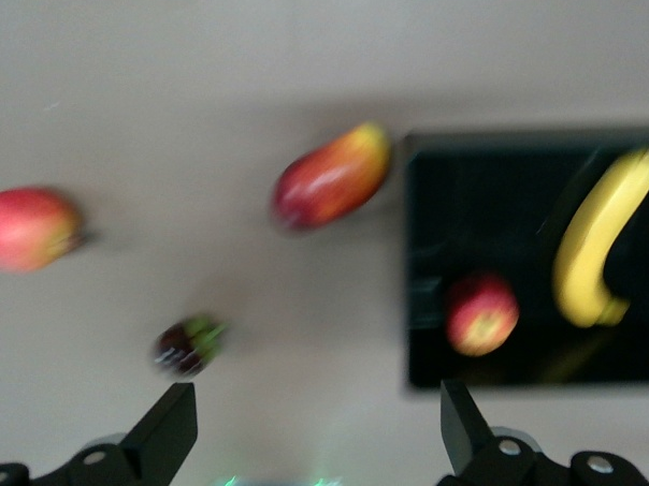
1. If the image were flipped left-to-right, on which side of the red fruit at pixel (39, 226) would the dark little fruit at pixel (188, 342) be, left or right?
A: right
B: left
B
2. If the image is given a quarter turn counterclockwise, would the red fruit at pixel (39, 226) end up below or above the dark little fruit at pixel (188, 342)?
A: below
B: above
A
